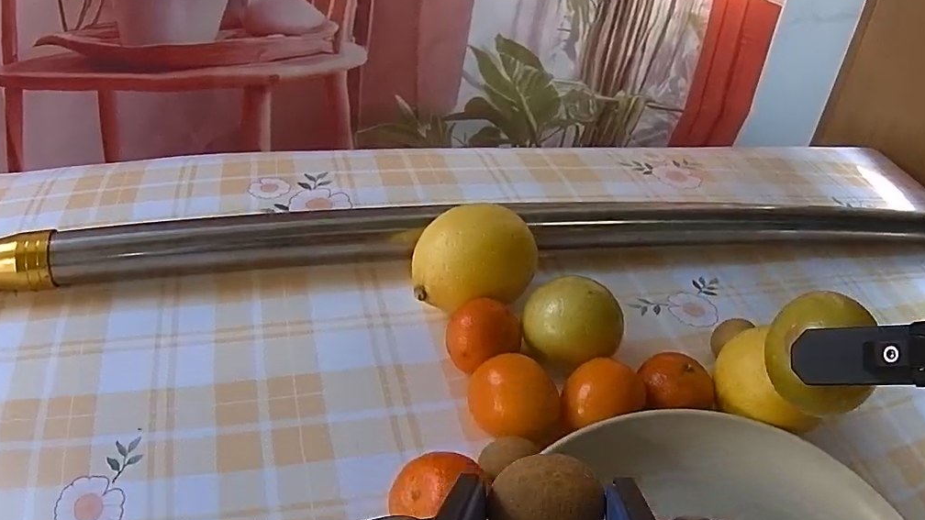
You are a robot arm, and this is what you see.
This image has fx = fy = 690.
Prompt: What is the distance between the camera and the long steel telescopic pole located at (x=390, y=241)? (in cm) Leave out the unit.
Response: 35.3

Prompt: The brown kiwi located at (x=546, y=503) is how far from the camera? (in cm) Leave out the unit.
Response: 14.2

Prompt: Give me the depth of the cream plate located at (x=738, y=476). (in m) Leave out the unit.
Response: 0.283

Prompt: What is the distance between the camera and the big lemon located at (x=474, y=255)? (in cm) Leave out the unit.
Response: 31.3

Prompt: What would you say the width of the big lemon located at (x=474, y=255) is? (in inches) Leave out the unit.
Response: 2.4

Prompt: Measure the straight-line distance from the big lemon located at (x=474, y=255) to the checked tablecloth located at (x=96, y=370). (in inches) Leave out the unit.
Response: 7.3

